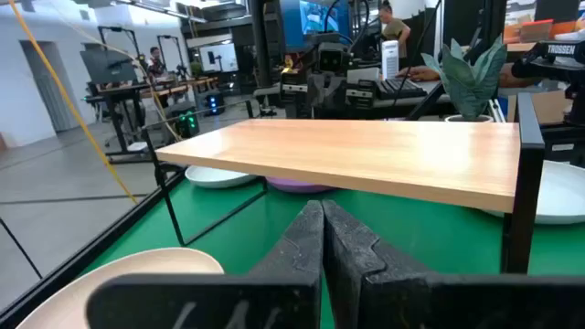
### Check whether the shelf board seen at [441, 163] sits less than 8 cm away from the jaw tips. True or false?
false

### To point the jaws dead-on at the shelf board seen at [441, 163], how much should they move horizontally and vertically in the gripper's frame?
right: 10.7 cm and down: 2.2 cm

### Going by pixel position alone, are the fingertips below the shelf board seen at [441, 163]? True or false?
true

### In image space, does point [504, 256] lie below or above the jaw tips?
below

